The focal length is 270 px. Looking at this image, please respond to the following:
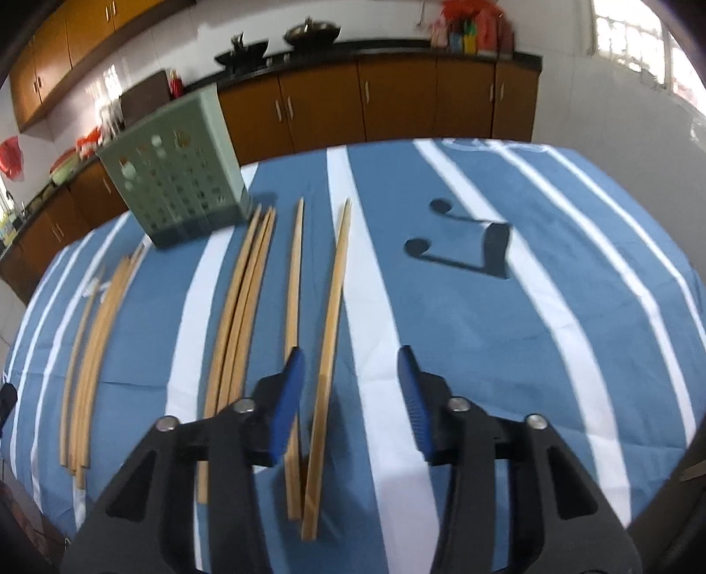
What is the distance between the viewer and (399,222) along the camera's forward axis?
0.758 ft

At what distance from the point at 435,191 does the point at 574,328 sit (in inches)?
7.48

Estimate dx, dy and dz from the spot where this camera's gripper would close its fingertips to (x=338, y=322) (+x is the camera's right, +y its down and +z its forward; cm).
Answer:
(-1.0, -1.5, 4.0)

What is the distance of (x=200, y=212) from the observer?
0.786 ft

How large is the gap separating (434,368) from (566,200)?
0.937 feet

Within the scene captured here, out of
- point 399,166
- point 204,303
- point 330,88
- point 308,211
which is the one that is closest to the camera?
point 204,303

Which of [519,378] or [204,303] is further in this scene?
[204,303]

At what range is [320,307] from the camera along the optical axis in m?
0.179

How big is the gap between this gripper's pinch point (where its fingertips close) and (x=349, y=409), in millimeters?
28

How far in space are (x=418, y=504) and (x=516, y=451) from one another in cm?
6.8

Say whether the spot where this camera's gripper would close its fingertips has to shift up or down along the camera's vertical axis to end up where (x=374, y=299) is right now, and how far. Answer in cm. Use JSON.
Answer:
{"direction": "up", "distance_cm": 2.9}

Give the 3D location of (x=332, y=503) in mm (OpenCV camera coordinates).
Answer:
(-9, 105, 102)

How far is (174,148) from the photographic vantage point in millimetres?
180

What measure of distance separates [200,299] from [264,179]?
196 millimetres

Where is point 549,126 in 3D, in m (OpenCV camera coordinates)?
(1.235, -1.005, 1.125)

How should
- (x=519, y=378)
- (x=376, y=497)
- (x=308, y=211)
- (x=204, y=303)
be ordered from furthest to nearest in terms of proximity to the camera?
(x=308, y=211) > (x=204, y=303) > (x=519, y=378) > (x=376, y=497)

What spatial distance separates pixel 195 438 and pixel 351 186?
27.1cm

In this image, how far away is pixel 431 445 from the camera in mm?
65

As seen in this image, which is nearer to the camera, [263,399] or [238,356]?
[263,399]

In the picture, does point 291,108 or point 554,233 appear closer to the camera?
point 554,233

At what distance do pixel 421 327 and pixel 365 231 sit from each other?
103 mm

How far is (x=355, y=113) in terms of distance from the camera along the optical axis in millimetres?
1159

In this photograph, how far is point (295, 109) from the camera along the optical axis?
1089 mm

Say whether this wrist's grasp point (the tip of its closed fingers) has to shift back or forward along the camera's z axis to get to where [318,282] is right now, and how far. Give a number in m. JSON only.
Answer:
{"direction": "forward", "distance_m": 0.065}

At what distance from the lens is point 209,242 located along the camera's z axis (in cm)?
24.8

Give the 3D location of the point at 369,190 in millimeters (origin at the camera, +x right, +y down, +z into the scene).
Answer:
(19, -103, 273)

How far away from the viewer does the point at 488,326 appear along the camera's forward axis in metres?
0.155
